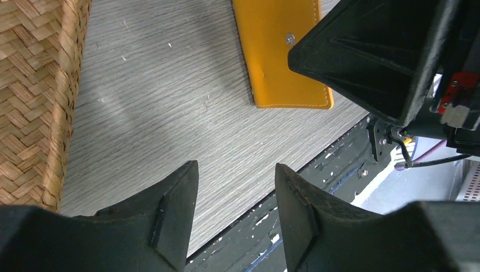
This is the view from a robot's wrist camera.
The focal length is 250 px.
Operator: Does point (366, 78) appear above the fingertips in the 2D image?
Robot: yes
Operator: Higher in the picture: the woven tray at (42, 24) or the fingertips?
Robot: the woven tray at (42, 24)
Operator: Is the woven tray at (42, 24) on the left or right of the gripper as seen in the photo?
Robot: left
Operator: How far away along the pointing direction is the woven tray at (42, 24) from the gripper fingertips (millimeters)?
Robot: 59
